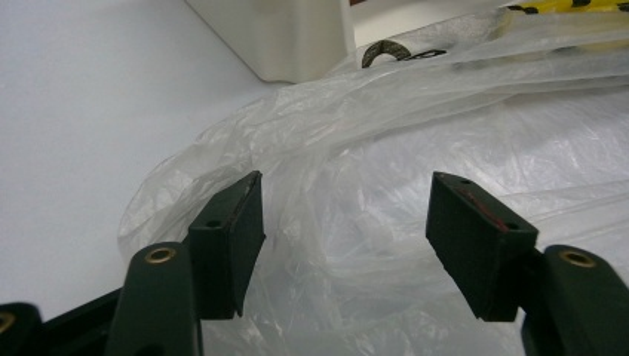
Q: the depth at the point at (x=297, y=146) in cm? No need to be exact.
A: 14
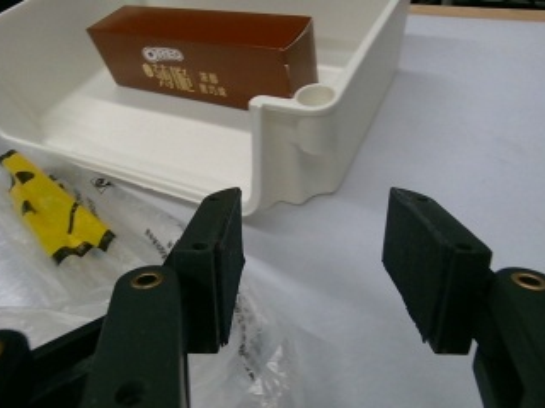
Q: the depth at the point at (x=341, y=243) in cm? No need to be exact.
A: 20
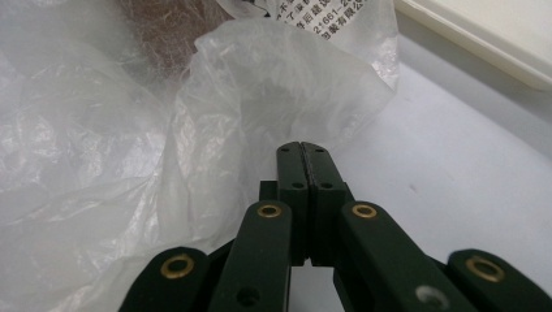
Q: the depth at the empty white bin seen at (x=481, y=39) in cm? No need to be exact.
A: 12
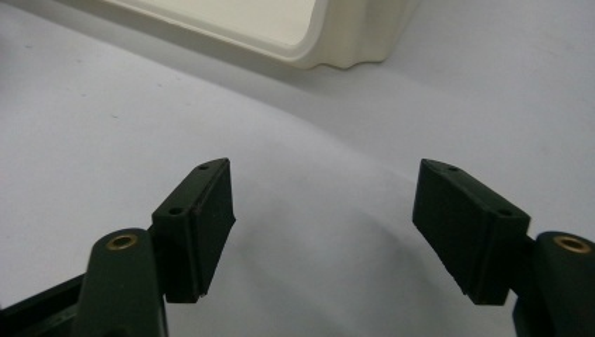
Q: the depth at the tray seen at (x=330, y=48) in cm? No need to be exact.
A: 15
